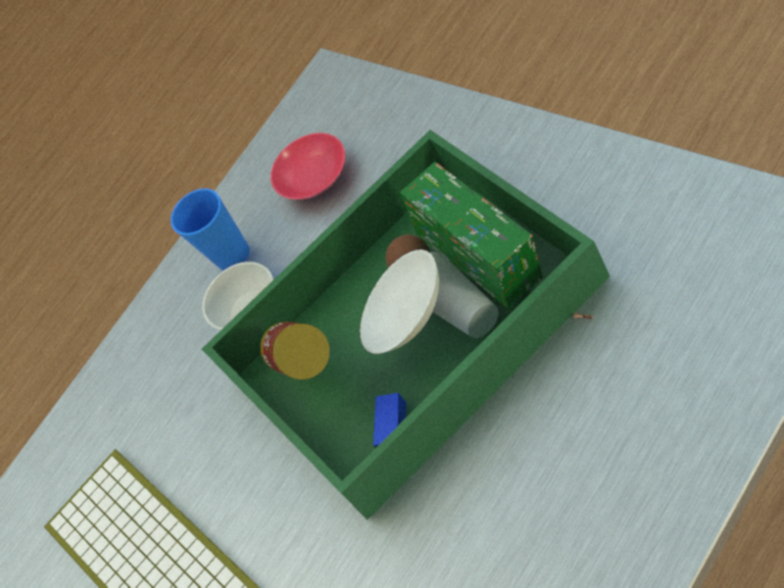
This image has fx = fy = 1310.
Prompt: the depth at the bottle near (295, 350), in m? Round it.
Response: 1.5 m

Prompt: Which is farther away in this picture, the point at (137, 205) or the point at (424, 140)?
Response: the point at (137, 205)

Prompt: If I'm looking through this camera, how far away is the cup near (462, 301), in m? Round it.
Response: 1.5 m

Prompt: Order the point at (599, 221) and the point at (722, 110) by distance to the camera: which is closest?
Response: the point at (599, 221)

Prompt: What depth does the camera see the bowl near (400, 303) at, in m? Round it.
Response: 1.6 m

